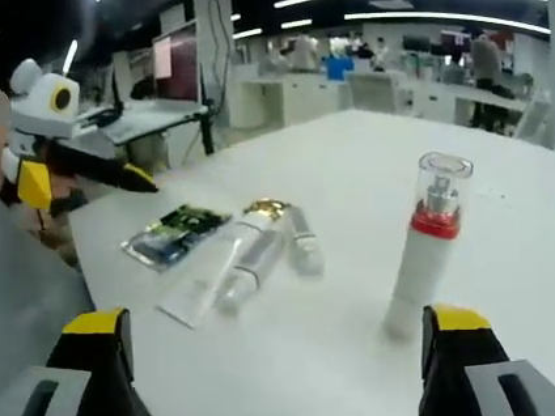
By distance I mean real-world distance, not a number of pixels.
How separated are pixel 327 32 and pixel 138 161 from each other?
4937 millimetres

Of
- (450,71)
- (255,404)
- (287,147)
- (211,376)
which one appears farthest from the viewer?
(450,71)

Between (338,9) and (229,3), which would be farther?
(338,9)

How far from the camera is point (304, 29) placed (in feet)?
15.548

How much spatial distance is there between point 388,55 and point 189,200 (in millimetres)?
5704

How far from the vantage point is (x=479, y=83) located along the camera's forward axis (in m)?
2.834

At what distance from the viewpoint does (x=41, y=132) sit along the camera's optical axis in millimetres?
197

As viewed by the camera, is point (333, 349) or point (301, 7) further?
point (301, 7)

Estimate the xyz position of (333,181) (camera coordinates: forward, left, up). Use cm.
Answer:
(54.5, -11.1, 5.3)

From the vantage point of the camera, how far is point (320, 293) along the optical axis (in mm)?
295

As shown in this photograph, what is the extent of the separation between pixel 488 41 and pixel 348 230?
4.155 meters

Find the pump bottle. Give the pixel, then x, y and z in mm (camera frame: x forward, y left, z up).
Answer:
(423, 246), at (178, -104, -29)

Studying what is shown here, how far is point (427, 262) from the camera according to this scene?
181mm

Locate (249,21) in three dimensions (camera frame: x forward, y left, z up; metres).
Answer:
(4.486, 0.549, 3.596)

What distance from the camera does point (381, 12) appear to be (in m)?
4.381

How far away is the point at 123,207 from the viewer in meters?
0.521

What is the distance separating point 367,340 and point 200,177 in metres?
0.508

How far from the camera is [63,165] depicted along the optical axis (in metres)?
0.230
